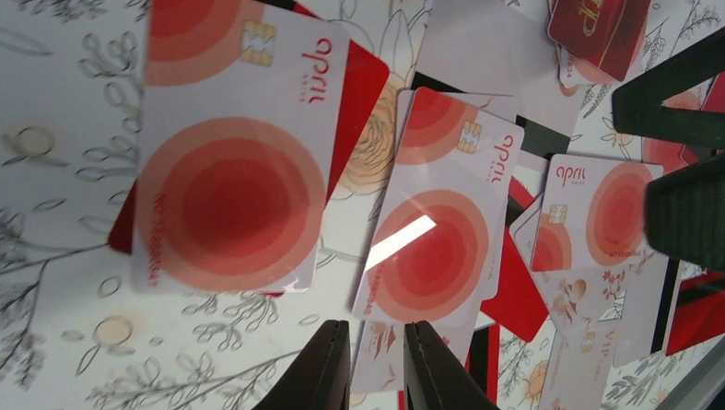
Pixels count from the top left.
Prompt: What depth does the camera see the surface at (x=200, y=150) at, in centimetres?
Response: 11 centimetres.

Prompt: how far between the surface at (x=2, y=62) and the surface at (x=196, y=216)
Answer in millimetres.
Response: 56 millimetres.

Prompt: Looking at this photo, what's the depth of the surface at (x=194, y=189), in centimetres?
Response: 11 centimetres.

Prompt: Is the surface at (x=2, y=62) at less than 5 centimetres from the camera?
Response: No.

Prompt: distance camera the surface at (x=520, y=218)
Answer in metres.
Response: 0.17 metres.

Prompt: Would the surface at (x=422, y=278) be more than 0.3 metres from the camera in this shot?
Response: No.

